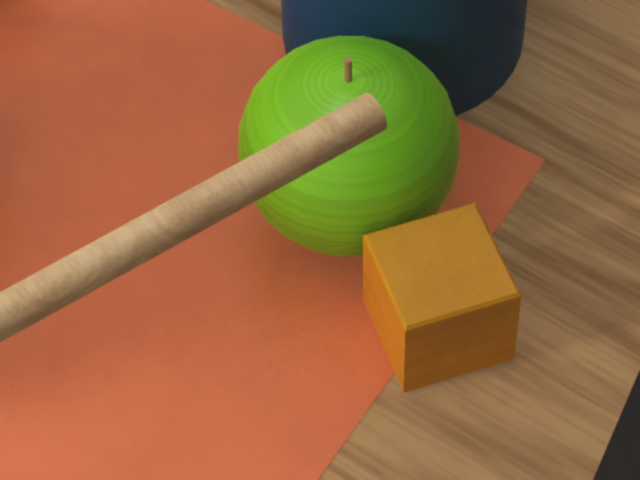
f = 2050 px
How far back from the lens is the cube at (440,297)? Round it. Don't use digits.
Sixty-five centimetres.
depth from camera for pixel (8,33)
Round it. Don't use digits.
Seventy-seven centimetres.
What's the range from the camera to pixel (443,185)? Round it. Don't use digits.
Sixty-seven centimetres.
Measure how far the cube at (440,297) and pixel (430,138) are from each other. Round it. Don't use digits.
Five centimetres.
